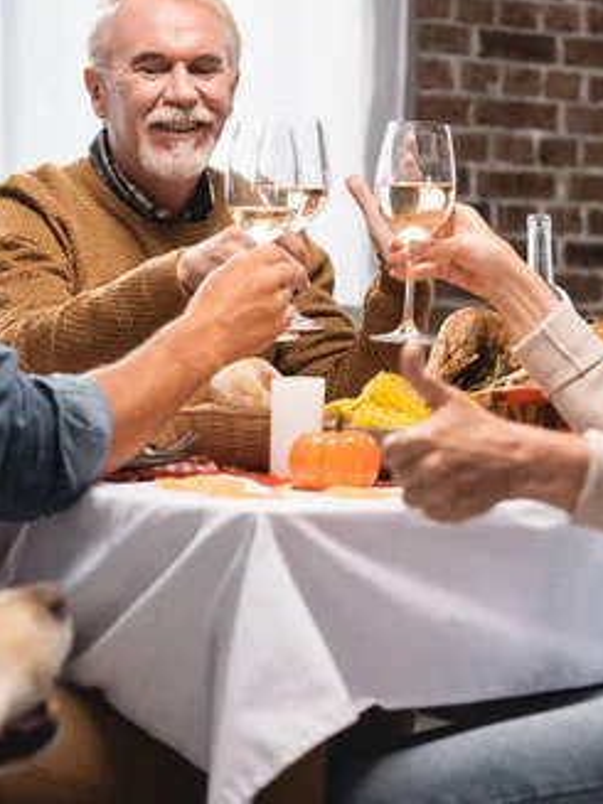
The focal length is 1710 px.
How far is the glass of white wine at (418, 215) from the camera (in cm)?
187.3
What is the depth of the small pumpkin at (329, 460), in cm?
165.3
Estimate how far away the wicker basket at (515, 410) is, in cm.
193.1
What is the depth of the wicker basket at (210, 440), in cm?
183.9
